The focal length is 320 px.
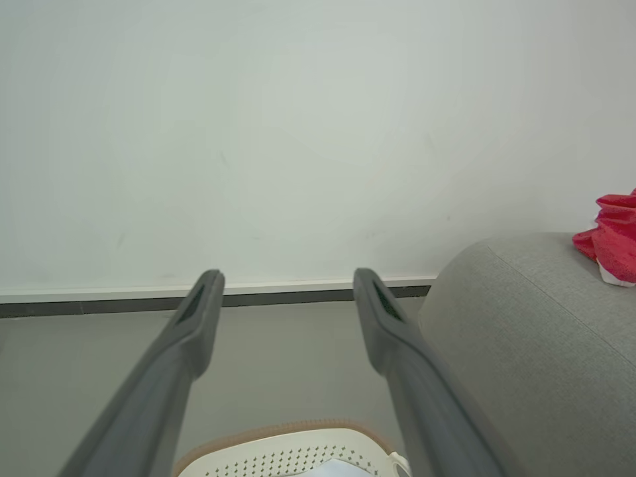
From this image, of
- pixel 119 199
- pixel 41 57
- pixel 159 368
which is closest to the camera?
pixel 159 368

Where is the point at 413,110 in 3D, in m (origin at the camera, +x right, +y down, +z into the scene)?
(0.186, -0.254, 0.674)

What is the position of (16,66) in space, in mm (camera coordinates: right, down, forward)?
(-454, -263, 432)

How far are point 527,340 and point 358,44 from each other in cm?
54.0

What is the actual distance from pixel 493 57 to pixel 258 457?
0.81 metres

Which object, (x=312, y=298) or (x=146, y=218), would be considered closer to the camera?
(x=146, y=218)

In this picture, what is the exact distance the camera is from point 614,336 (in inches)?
16.30

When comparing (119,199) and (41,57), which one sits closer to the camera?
(41,57)

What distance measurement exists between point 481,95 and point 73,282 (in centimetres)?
93.5

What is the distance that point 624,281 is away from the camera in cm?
47.1

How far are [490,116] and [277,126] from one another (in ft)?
1.51

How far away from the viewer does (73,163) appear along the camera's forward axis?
20.49 inches

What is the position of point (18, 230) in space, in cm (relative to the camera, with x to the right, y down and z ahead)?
(-56.5, -1.8, 54.1)

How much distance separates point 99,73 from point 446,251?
2.838 feet

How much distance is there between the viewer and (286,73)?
56.6 cm

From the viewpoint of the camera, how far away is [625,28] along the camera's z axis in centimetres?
72.3

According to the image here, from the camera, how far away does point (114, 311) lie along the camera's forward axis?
68.4cm

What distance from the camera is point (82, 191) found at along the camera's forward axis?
1.793ft

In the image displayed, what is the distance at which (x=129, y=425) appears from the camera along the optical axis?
5.4cm

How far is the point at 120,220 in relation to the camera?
0.59 meters

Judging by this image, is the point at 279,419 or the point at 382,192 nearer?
the point at 279,419

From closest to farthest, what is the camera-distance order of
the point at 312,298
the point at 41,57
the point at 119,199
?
the point at 41,57, the point at 119,199, the point at 312,298

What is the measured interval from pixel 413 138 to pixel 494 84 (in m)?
0.19
